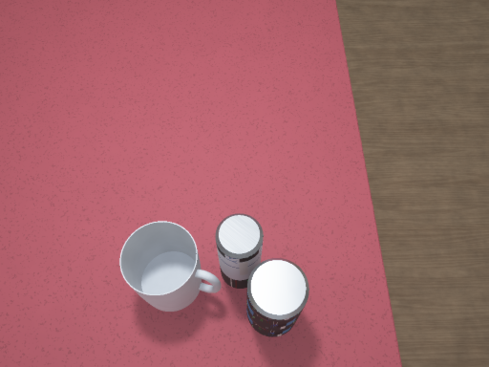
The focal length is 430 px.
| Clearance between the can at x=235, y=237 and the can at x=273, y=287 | 0.9 cm |
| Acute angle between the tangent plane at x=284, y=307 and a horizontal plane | 0° |
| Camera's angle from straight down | 28° |
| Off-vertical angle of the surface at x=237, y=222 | 90° |
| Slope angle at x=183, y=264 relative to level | 0° |
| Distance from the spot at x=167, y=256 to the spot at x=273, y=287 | 19.1 cm |
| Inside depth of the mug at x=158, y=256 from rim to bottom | 9.5 cm |
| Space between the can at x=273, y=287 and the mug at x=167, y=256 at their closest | 3.4 cm |
